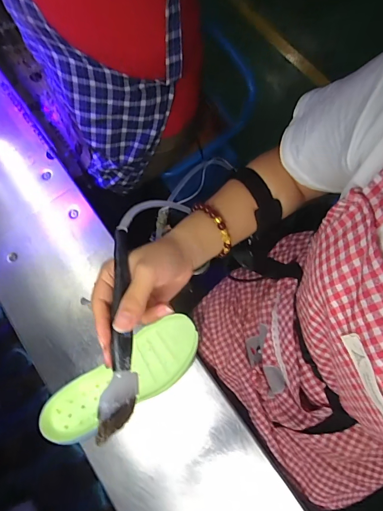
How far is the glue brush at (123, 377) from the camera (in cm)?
29.6
